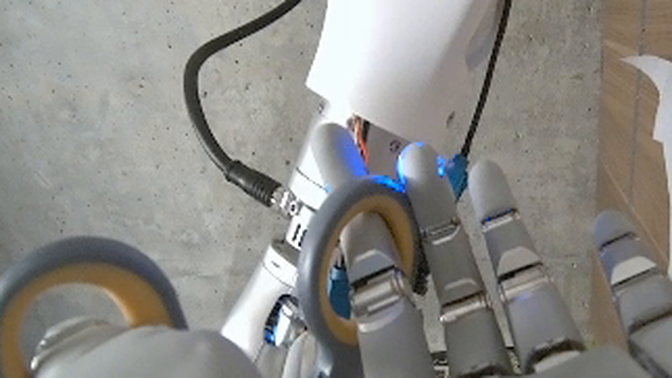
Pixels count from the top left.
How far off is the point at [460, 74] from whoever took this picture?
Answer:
21.0 cm
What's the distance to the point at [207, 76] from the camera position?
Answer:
95.3 cm
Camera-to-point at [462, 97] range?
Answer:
22.1 cm
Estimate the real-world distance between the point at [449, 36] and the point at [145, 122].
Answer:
92.9 cm
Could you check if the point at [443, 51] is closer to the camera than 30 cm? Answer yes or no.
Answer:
yes
